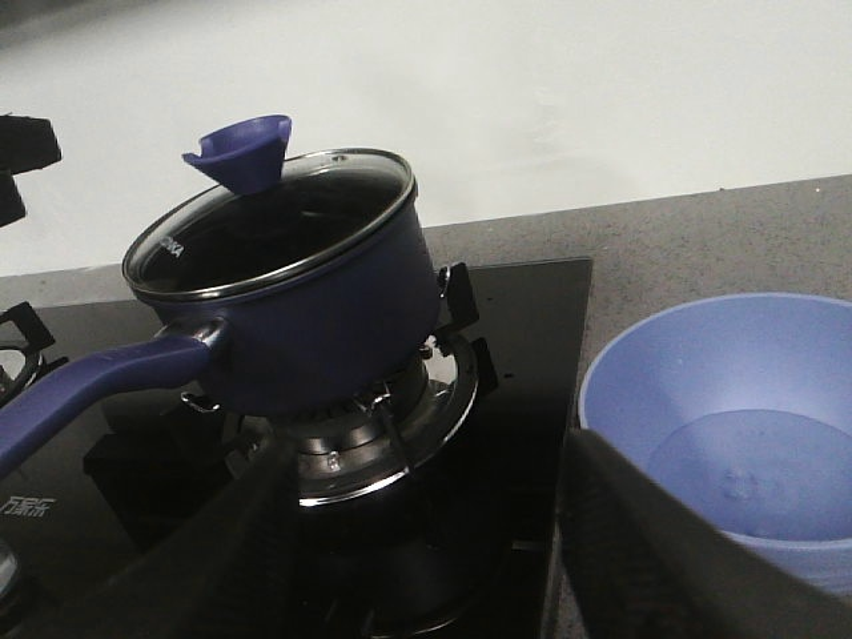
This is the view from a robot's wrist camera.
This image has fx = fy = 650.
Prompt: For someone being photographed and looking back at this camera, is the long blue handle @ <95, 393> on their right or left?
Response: Right.

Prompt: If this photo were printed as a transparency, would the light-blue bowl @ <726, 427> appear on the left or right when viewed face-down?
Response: Left.

